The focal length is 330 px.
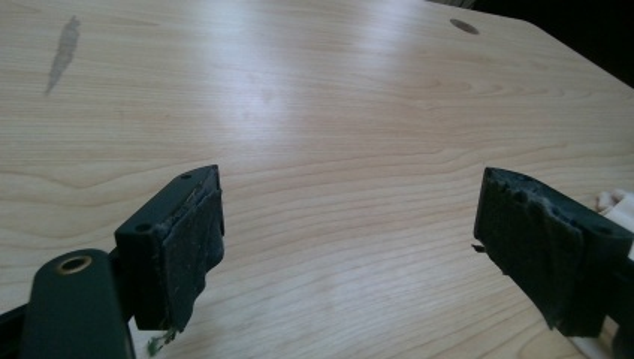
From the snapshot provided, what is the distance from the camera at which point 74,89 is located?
6.93 inches

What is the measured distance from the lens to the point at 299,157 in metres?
0.19

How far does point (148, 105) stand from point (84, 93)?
3.3 cm

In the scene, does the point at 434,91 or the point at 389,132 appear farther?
the point at 434,91

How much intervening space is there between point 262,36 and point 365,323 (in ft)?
0.80

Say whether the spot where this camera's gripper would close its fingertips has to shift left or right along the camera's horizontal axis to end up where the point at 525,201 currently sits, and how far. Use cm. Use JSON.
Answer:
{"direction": "right", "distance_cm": 4.1}

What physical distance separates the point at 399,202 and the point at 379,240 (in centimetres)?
3.3

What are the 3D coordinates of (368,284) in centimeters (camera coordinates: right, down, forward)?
(2.3, 4.8, 14.7)

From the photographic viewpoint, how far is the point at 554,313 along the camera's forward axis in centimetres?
7.1

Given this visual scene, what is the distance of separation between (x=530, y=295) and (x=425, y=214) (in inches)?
4.37

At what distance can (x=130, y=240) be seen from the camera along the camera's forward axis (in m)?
0.06

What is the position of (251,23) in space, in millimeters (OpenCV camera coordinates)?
(-59, -141, 292)

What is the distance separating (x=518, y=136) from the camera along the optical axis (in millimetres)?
290

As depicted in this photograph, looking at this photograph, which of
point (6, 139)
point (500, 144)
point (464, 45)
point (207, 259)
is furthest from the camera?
point (464, 45)

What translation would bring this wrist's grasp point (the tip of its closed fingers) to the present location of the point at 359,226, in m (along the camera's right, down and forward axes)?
(0.012, 0.017, 0.055)

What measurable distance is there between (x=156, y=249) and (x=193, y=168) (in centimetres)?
10.6

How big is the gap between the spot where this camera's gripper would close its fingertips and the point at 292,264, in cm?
4.7

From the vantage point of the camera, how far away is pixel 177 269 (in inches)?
2.78

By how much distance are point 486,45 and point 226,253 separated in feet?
1.56

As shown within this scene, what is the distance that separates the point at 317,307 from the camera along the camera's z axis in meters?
0.13

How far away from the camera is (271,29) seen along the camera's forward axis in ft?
0.96

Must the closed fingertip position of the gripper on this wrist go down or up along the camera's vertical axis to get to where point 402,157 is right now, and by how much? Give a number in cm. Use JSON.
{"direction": "up", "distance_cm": 2.2}

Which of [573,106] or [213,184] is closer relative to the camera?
[213,184]

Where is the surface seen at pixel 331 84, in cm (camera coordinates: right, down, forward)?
(1.1, -7.6, 25.7)

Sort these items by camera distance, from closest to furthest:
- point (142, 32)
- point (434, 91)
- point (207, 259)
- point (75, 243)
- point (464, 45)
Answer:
point (207, 259), point (75, 243), point (142, 32), point (434, 91), point (464, 45)

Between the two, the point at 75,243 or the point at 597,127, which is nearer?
the point at 75,243

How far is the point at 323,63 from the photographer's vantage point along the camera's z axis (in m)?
0.28
